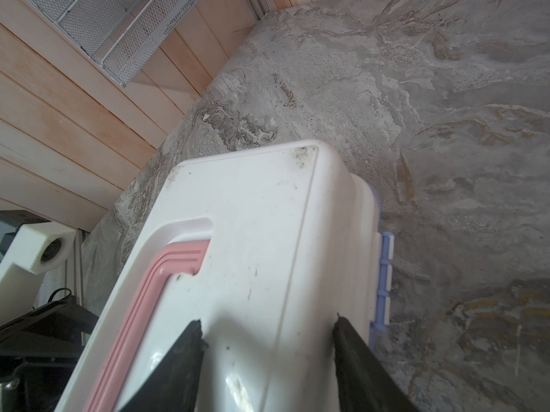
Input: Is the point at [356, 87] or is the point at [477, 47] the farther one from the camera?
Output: the point at [356, 87]
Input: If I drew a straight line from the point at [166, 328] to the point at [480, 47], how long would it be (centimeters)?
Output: 35.4 centimeters
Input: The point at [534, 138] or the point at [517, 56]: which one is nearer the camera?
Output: the point at [534, 138]
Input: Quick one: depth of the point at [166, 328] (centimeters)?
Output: 11.0 centimeters
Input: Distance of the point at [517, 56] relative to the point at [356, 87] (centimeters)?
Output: 14.2 centimeters
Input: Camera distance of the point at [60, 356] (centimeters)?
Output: 15.3 centimeters
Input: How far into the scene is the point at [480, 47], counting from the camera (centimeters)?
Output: 24.0 centimeters
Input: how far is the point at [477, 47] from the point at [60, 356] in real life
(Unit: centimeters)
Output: 44.1 centimeters
